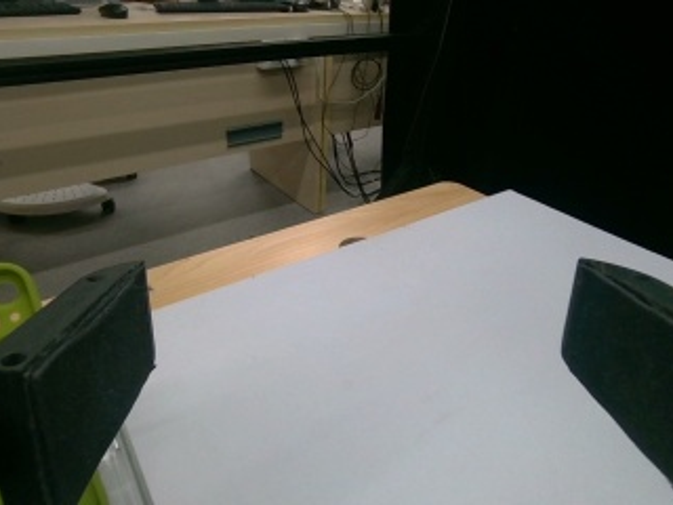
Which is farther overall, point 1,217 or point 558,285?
point 1,217

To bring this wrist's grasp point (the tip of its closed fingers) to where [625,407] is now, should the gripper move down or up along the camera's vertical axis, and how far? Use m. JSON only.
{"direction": "down", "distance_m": 0.019}

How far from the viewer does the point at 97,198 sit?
5.632 ft

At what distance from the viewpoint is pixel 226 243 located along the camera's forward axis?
1.663 metres

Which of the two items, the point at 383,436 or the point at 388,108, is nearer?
the point at 383,436

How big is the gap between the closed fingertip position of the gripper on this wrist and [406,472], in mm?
215

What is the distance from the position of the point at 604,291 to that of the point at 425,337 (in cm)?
30.9

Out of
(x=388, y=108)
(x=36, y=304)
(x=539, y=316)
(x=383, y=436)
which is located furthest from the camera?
(x=388, y=108)

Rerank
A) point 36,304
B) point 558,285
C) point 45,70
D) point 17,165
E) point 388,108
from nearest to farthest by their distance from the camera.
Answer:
point 36,304, point 558,285, point 45,70, point 17,165, point 388,108

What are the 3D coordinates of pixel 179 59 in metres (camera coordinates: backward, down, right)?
(-0.980, -0.424, -0.345)

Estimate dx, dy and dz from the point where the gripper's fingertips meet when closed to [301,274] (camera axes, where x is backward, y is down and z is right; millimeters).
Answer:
(-338, 14, -37)

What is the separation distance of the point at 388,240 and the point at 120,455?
338 millimetres

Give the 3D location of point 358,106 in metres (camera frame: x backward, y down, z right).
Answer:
(-1.741, -0.556, 0.081)

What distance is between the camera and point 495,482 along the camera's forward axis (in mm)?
281

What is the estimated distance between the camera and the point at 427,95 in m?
1.422

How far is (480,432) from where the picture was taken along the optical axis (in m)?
0.311

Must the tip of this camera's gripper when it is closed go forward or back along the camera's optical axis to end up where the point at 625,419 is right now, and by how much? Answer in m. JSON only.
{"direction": "back", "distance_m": 0.033}

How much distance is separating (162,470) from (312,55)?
1.107m

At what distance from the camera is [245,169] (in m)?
2.216

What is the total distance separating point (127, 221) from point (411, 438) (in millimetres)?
1697

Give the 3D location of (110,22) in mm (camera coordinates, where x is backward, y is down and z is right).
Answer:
(-1165, -611, -599)

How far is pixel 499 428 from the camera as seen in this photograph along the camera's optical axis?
31.5cm

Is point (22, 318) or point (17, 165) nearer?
point (22, 318)

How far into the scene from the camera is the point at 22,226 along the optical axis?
1.675 meters

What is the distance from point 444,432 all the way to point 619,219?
46.26 inches

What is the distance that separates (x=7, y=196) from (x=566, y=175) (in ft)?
5.166

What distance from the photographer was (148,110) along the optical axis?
1.307 metres
